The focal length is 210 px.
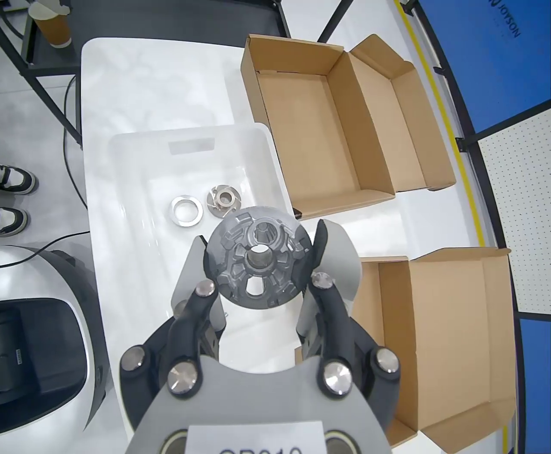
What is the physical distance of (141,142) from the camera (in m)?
0.248

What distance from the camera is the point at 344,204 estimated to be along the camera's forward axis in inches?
13.31

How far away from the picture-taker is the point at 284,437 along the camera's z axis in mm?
45

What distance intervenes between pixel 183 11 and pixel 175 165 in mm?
687

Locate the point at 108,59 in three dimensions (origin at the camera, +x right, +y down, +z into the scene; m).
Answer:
(-0.279, -0.293, 0.323)

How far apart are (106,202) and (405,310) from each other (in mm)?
513

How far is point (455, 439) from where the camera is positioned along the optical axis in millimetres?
307

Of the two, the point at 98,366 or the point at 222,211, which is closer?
the point at 222,211

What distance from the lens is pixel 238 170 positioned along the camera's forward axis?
0.353m

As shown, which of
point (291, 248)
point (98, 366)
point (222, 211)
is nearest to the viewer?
point (291, 248)

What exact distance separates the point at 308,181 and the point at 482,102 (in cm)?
192.2

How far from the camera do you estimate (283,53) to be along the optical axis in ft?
1.241

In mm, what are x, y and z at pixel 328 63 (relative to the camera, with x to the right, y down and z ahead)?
(127, -359, 426)

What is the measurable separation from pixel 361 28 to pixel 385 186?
1654mm

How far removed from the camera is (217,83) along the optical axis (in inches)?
14.81

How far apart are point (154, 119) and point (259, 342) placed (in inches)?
15.74

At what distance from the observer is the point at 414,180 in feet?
1.506

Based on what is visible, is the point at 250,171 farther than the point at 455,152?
No

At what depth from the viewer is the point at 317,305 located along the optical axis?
0.081 meters

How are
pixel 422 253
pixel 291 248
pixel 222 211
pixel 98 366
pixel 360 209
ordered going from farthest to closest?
pixel 422 253 > pixel 98 366 > pixel 360 209 > pixel 222 211 > pixel 291 248

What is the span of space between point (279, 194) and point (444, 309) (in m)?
0.370

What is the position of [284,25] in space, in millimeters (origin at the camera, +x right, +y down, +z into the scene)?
(54, -774, 729)
